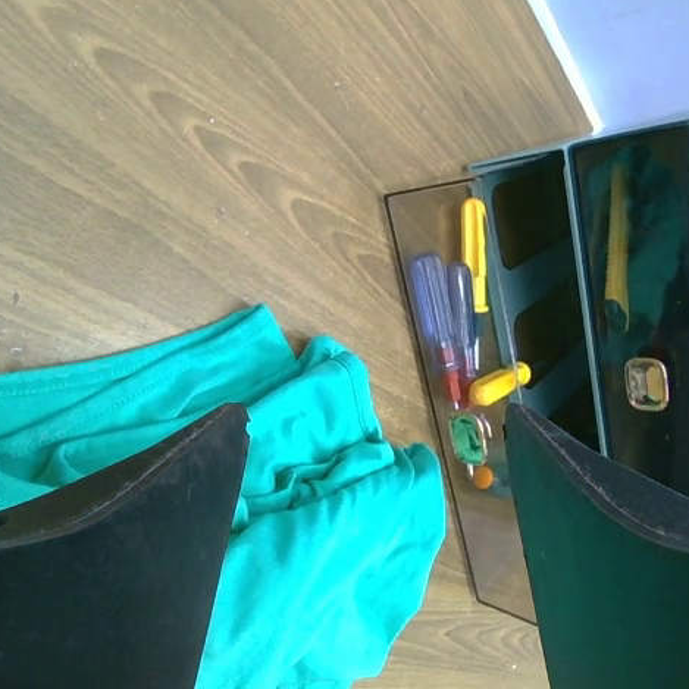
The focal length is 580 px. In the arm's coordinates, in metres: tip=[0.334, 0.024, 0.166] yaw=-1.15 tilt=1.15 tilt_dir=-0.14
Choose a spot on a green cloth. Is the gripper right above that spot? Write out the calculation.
Green cloth: pixel (340, 519)
Spot straight below the gripper: (125, 390)
Error right in the picture: about 0.078 m
Error up in the picture: about -0.062 m
Picture right, in the arm's axes = (cos(yaw), sin(yaw)) = (cos(-1.15), sin(-1.15)) = (0.408, -0.913)
Picture up, in the arm's axes = (-sin(yaw), cos(yaw)) = (0.913, 0.408)
Move = error right * picture right + error up * picture up = 0.078 * (0.408, -0.913) + (-0.062) * (0.913, 0.408) = (-0.025, -0.097) m
Target = tip + move = (0.334, 0.024) + (-0.025, -0.097) = (0.309, -0.073) m
Length of the move = sqrt((-0.025)^2 + (-0.097)^2) = 0.100 m
Lined up (within 0.02 m)? 0.100 >= 0.02, so no
